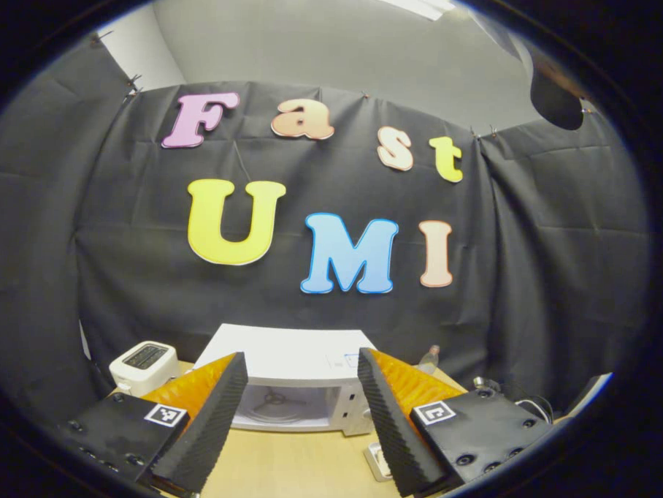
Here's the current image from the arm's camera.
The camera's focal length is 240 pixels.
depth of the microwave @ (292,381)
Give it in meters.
0.385
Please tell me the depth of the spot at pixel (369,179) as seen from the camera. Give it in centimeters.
87.3
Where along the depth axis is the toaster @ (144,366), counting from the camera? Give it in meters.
0.371
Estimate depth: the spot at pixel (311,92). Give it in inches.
32.8
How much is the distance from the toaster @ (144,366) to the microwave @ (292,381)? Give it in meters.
0.389
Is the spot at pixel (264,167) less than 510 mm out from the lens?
no
